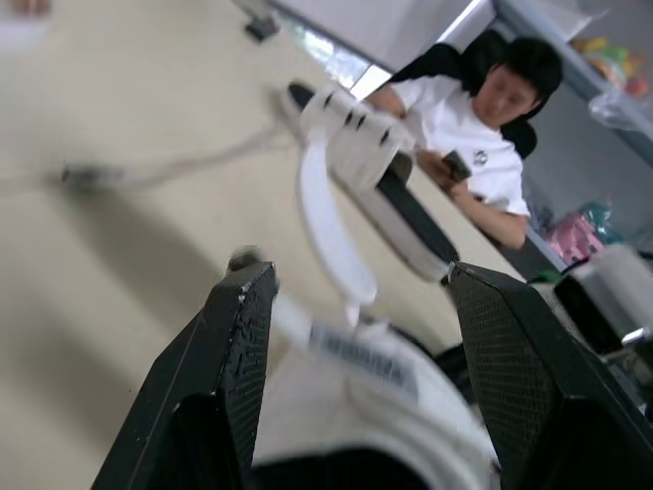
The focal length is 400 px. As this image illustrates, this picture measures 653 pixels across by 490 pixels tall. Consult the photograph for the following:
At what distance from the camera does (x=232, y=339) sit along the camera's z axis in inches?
2.64

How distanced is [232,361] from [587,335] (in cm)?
19.6

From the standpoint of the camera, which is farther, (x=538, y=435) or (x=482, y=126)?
(x=482, y=126)

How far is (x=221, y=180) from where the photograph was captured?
0.906 ft

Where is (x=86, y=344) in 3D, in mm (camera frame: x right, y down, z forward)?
(-91, 37, 150)

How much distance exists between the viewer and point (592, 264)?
0.619 ft

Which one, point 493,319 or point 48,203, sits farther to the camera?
point 48,203

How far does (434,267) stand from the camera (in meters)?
0.388

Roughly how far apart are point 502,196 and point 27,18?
3.977 feet

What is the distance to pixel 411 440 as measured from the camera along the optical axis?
118 mm

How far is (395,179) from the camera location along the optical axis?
446 millimetres

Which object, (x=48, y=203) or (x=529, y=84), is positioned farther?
(x=529, y=84)

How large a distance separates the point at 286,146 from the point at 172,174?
0.153 m

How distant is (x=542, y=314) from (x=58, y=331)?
15.8cm

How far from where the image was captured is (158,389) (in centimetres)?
6.2

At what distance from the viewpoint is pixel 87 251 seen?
0.175m

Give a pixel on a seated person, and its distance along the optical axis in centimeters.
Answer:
(481, 134), 121.1 centimeters

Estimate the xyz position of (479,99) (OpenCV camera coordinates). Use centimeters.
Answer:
(46.8, -44.9, 122.4)
